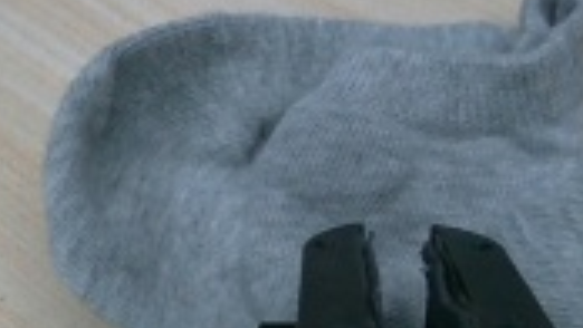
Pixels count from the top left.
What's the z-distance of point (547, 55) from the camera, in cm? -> Point (547, 55) sits 12.7 cm from the camera.
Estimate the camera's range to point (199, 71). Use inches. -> From the viewpoint of this photo, point (199, 71) is 5.4 in away.
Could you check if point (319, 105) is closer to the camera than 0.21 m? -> Yes.
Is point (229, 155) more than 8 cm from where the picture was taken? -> Yes.
